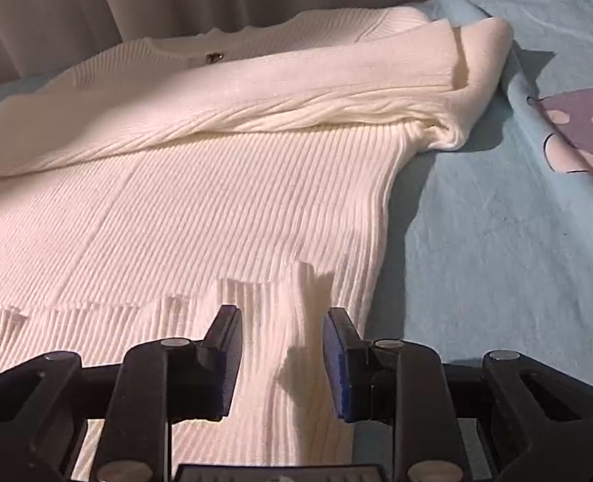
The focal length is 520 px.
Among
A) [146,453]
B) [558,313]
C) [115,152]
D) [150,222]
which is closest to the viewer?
[146,453]

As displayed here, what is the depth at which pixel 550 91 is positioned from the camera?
0.963 ft

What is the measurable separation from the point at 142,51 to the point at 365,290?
15.03 inches

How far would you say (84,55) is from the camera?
618 mm

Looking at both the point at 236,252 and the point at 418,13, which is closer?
the point at 236,252

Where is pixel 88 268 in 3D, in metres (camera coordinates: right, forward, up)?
(-0.117, 0.286, -0.017)

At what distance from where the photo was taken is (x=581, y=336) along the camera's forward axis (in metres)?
0.19

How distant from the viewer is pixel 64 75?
491 millimetres

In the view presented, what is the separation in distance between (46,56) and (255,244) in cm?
51.7

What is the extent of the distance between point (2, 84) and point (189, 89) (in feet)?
1.27

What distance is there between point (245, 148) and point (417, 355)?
25.4 centimetres

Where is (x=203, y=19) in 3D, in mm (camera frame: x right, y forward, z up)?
(-108, 578, 257)

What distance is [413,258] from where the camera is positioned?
9.43 inches

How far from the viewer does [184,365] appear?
0.10m

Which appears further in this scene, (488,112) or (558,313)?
(488,112)

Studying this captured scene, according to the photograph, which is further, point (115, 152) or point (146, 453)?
point (115, 152)

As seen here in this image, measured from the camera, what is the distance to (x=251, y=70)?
37.2 cm

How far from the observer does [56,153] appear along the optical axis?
0.39 metres

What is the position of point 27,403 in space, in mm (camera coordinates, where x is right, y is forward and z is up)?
(-40, 70, -25)

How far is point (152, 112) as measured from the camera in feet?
1.27

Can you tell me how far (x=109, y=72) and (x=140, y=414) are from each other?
18.49 inches

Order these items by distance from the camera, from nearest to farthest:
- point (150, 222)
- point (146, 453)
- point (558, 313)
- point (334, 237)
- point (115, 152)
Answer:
1. point (146, 453)
2. point (558, 313)
3. point (334, 237)
4. point (150, 222)
5. point (115, 152)

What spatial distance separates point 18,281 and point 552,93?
34.7 cm
